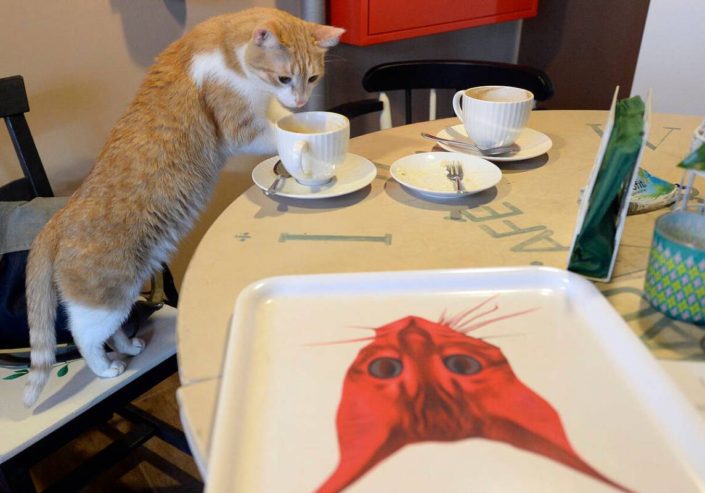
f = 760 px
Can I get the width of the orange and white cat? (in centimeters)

roughly 16.8 cm

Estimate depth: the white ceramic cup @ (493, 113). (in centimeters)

roughly 98.3 cm

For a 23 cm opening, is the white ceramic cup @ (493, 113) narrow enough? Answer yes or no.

yes

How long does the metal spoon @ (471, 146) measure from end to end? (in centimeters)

roughly 13.1 cm

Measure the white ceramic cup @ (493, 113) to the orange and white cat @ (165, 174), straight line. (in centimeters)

roughly 47.2 cm

